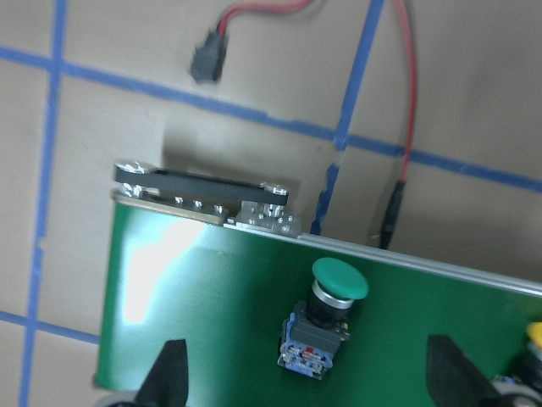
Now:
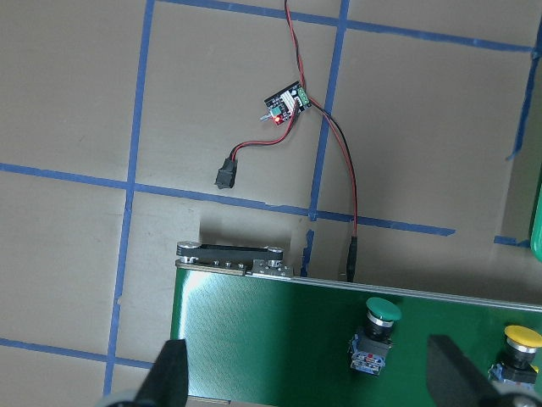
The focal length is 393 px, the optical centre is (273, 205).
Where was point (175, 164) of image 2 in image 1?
[128, 36]
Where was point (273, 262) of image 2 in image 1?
[271, 208]
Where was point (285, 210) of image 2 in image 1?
[299, 129]
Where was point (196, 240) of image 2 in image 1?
[155, 163]
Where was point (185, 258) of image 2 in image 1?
[126, 187]
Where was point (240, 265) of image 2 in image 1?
[218, 208]
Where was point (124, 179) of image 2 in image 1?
[46, 52]
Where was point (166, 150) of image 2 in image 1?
[113, 10]
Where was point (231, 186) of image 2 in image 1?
[215, 79]
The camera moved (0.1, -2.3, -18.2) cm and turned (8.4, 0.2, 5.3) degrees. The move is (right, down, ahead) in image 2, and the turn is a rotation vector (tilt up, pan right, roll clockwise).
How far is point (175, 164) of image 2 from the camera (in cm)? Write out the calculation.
In image 1: (128, 36)
Lens distortion: small
Without the rotation = (128, 36) rotated by (-8.4, -0.2, -5.3) degrees = (122, 114)
Disparity in x = 122 - 175 = -53 px
Pixels from centre = 122 - 273 = -151 px
Depth = (focal length × move right - pixels from centre × move ahead) / disparity = (393 × 0.1 - (-151) × (-18.2)) / (-53) = (39.3 - 2748.2) / (-53) = -2708.9 / (-53) = 51.1 cm
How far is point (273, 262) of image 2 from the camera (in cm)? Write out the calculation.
In image 1: (271, 208)
Lens distortion: small
Without the rotation = (271, 208) rotated by (-8.4, -0.2, -5.3) degrees = (273, 266)
Disparity in y = 266 - 262 = 4 px, too small to triangulate
Depth by eye ≈ 47.4 cm
